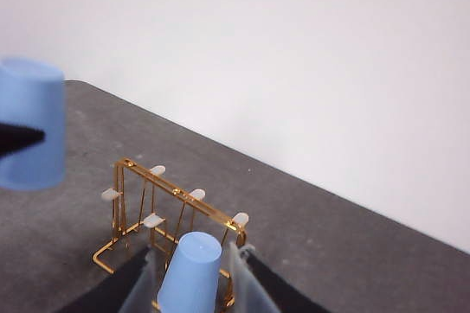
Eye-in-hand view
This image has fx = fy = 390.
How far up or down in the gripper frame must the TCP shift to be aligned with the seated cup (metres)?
down: 0.213 m

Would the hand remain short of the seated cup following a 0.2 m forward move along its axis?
yes

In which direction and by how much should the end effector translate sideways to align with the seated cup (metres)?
left: 0.009 m

